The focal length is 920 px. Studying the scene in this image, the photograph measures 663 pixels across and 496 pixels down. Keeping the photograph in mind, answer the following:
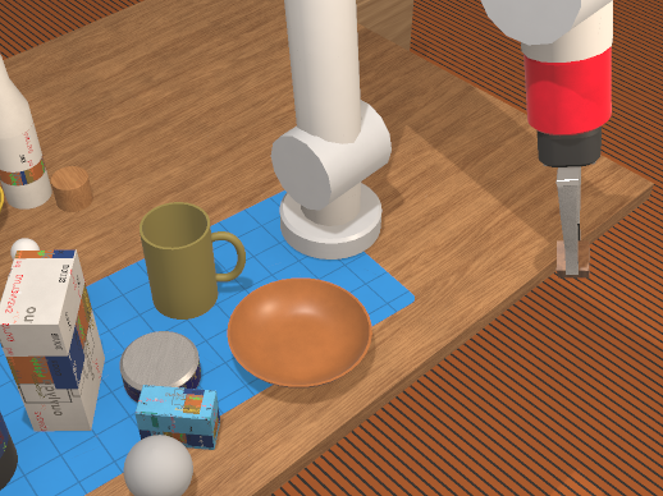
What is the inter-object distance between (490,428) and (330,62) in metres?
1.032

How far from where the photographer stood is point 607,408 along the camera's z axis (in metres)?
1.842

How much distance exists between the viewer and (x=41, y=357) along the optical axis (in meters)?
0.869

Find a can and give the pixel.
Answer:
(160,363)

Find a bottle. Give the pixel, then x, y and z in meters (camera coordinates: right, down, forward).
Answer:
[9,129], at (-0.392, -0.144, 1.121)

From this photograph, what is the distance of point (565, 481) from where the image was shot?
1719 mm

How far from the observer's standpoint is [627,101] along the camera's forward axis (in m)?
2.603

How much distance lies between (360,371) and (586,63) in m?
0.417

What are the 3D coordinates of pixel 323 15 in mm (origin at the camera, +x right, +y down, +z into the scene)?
(-9, -236, 953)

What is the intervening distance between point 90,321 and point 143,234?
0.403 feet

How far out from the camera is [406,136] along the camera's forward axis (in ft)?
4.353

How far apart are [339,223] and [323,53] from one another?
0.768 ft

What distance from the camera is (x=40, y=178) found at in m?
1.192

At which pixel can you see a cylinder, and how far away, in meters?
(72, 188), 1.178 meters

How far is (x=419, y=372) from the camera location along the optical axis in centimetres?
103.6

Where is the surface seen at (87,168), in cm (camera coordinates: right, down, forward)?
(-33.6, -11.0, 127.0)

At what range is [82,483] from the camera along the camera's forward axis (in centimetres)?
90.8
